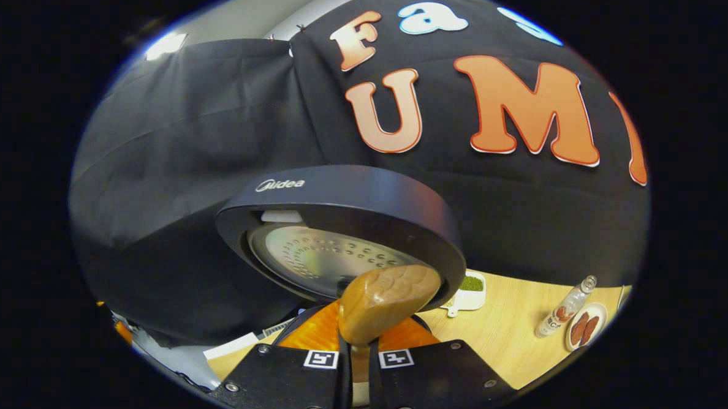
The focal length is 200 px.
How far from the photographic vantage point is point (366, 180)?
9.7 cm

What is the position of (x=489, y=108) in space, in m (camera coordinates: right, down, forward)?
(0.314, -0.272, 0.360)

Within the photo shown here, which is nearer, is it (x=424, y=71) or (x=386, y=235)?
(x=386, y=235)

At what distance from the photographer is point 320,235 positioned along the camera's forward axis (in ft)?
0.447

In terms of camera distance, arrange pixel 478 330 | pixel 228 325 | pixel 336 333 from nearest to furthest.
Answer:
pixel 336 333 < pixel 478 330 < pixel 228 325

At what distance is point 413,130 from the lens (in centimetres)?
53.4

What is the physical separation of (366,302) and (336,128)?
77.6 cm

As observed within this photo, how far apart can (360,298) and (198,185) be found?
0.822 m

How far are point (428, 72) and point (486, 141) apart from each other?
26.8 centimetres

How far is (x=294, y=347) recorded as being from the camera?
6.7 cm

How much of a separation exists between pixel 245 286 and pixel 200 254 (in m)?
0.341

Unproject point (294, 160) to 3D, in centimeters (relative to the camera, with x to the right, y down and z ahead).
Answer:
(-30.3, -22.0, 80.7)

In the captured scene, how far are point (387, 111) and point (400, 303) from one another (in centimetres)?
62.6

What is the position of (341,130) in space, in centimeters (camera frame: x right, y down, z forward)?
(-8.5, -32.9, 71.9)

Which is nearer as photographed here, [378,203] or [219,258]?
[378,203]

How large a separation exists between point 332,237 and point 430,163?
1.628ft

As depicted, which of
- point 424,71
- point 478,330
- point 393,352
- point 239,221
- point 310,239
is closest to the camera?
point 393,352

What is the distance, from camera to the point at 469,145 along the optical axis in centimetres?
44.5

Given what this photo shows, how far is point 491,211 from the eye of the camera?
0.469 metres

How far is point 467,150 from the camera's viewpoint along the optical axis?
0.456 meters

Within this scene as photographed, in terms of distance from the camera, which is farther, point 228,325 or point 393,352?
point 228,325

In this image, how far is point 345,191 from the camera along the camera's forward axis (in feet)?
0.293

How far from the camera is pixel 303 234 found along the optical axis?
0.138 metres
